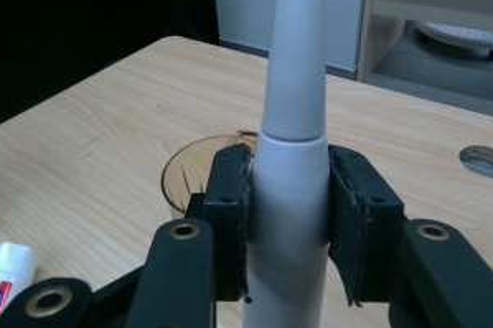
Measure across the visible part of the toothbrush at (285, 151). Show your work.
Actual size ≈ 1.8 cm
Edges: (257, 150), (327, 154)
Size in pixels = √((327 - 257)² + (154 - 150)²) = 70 px
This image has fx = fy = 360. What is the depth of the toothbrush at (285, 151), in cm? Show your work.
Depth = focal length · actual size / size in pixels = 360 · 1.8 / 70 = 9.3 cm
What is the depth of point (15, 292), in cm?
26.3
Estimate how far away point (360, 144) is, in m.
0.395
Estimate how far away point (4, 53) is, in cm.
109.8
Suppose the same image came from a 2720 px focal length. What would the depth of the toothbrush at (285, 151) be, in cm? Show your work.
Depth = focal length · actual size / size in pixels = 2720 · 1.8 / 70 = 69.9 cm
